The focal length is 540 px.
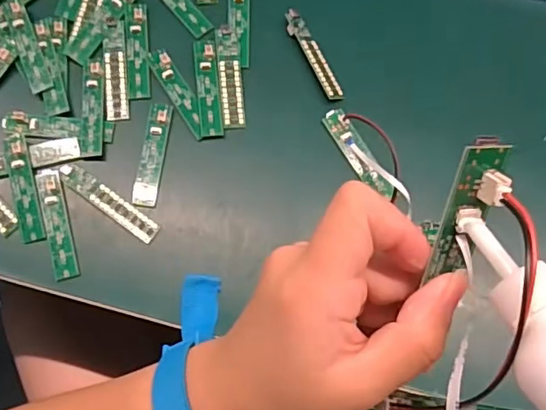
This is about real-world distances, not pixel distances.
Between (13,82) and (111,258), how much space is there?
16.6 centimetres

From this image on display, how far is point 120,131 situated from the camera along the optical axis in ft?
1.417

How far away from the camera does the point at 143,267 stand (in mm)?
397

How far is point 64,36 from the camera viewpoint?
0.451 meters

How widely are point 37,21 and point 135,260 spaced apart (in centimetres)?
21.3

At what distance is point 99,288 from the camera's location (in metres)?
0.393

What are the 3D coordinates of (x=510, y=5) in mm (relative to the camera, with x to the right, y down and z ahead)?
(196, -163, 463)

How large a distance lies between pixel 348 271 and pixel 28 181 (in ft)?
1.062

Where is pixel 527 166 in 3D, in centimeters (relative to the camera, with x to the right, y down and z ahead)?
(20.3, -2.9, 43.4)

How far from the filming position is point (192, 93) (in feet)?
1.441

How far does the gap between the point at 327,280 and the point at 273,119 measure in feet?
0.939

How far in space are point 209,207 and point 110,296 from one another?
0.321ft

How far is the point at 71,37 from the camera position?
17.77 inches

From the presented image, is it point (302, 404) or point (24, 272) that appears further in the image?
point (24, 272)

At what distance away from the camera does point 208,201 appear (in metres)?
0.412

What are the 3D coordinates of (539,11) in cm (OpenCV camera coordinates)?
(21.9, -15.8, 46.1)

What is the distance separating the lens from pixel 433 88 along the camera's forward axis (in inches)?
18.12

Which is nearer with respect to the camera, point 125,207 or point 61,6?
point 125,207

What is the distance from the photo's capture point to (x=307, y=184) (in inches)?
16.16

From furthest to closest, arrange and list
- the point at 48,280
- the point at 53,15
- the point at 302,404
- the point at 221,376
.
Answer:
the point at 53,15 → the point at 48,280 → the point at 221,376 → the point at 302,404

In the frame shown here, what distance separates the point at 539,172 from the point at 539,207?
30 millimetres

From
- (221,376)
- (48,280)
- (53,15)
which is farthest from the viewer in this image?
(53,15)

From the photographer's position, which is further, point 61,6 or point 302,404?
point 61,6
